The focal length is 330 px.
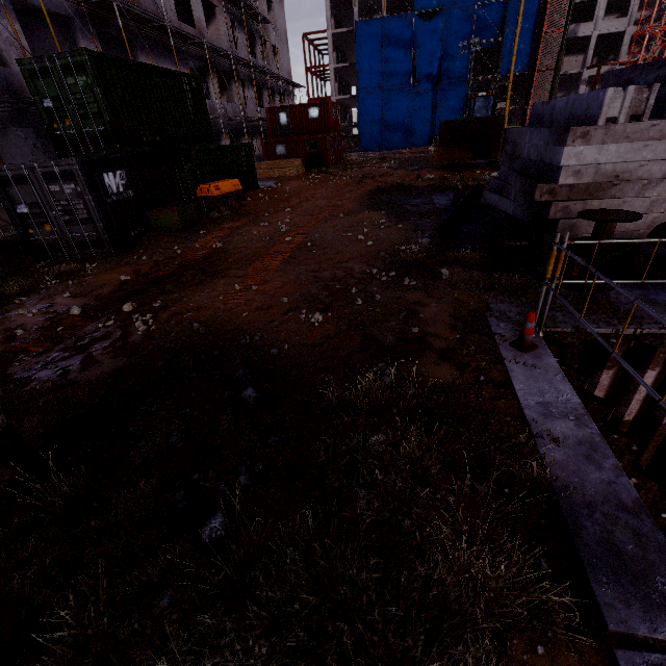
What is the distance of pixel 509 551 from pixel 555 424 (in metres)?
1.43

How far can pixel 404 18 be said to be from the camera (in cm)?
4562

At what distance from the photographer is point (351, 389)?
3785 millimetres

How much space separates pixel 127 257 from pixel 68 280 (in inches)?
68.9

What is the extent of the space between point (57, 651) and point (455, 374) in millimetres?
3952

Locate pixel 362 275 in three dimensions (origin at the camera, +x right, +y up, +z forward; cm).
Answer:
(63, 123, 708)

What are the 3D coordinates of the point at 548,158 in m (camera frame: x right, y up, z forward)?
(4.18, 3.38, 6.45)

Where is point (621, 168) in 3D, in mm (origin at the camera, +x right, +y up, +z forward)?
(5078, 2900, 5855)

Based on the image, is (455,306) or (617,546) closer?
(617,546)

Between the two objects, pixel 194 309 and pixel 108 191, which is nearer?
pixel 194 309

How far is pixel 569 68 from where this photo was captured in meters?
49.9

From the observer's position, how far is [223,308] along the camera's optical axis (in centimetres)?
621

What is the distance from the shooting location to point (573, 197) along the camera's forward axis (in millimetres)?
6285

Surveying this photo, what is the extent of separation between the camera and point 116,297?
7547 millimetres

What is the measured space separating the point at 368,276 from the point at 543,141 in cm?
441

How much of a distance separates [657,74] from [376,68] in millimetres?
53784

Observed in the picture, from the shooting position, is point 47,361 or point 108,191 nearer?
point 47,361

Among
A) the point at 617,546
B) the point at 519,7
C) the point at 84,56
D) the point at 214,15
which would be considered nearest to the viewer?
the point at 617,546

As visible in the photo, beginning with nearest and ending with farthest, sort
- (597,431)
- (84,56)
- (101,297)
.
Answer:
(597,431) → (101,297) → (84,56)

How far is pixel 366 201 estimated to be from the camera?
14359 millimetres

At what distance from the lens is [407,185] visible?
17469mm

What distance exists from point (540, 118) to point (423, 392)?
840 cm

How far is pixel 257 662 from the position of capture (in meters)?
1.86
